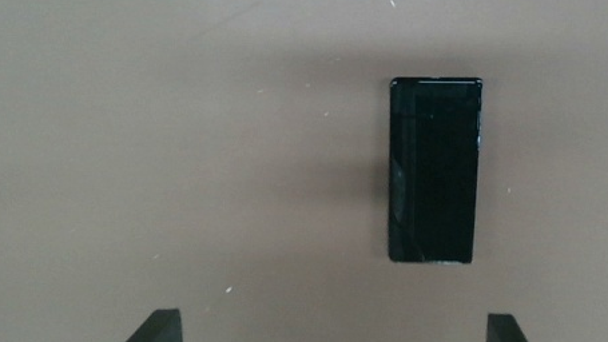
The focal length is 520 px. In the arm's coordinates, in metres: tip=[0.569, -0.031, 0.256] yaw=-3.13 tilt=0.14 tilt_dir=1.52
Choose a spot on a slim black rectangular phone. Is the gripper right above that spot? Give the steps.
Slim black rectangular phone: at (433, 108)
Where the gripper would land: (359, 128)
Offset right in the image: about 0.058 m
Offset up in the image: about 0.018 m
Image right, in the arm's axes = (cos(yaw), sin(yaw)) = (cos(-3.13), sin(-3.13)) = (-1.000, -0.012)
Image up, in the arm's axes = (-sin(yaw), cos(yaw)) = (0.012, -1.000)
Move = offset right * image right + offset up * image up = 0.058 * (-1.000, -0.012) + 0.018 * (0.012, -1.000) = (-0.058, -0.019) m
Goal = tip + move = (0.569, -0.031) + (-0.058, -0.019) = (0.511, -0.050) m
Distance to move = sqrt((-0.058)^2 + (-0.019)^2) = 0.061 m
Lined up (within 0.02 m)? 0.061 >= 0.02, so no
